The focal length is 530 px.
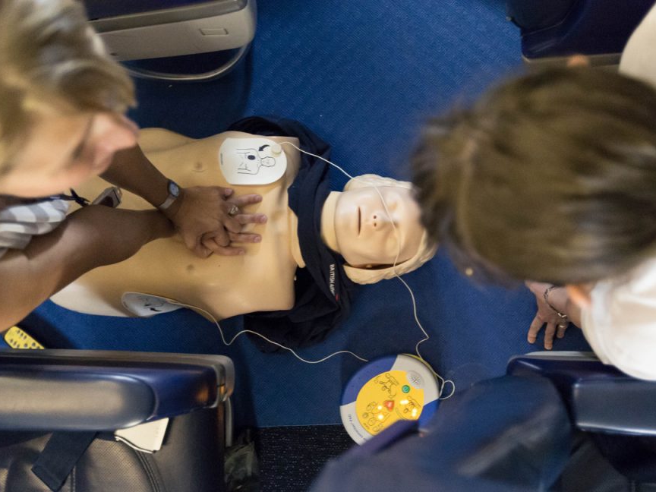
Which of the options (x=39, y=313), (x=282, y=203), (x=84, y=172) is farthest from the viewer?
(x=39, y=313)

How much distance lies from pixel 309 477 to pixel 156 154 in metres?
0.95

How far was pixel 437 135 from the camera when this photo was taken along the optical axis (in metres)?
0.69

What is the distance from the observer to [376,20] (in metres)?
1.51

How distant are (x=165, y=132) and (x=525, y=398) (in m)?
1.06

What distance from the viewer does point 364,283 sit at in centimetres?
135

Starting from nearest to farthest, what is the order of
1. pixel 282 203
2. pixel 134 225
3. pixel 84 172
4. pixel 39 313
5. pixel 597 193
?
1. pixel 597 193
2. pixel 84 172
3. pixel 134 225
4. pixel 282 203
5. pixel 39 313

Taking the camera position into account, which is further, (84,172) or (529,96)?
(84,172)

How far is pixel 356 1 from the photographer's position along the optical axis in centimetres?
152

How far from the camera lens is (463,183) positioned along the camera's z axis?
0.62 metres

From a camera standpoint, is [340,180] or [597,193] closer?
[597,193]

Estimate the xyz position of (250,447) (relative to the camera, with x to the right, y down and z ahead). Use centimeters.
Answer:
(-21, 55, 146)

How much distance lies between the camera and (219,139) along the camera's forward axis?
1290 millimetres

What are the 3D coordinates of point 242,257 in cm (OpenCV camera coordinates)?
(-20, 3, 124)

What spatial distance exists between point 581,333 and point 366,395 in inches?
23.8

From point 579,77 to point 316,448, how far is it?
123 centimetres

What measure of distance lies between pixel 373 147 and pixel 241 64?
0.45 m

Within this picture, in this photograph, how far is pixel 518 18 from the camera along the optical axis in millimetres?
1062

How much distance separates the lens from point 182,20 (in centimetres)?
119

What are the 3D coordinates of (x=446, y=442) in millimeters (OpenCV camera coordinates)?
(149, 245, 659)

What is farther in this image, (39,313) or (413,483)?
(39,313)

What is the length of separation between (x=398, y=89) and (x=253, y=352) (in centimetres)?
86

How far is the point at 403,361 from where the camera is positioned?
1.45m
